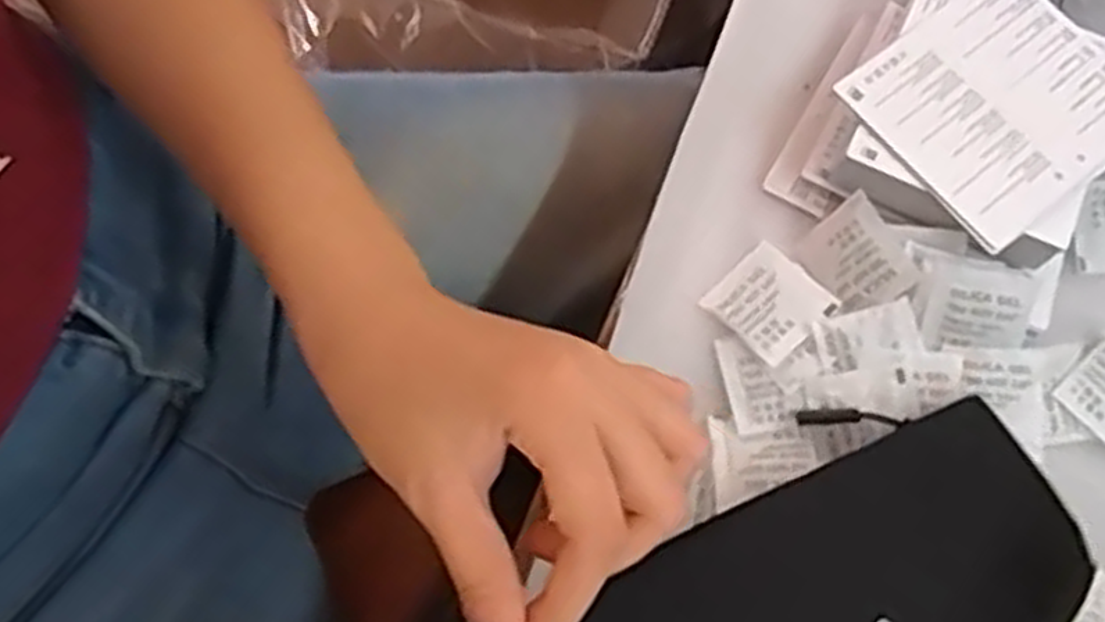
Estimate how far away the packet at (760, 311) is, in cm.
41.3
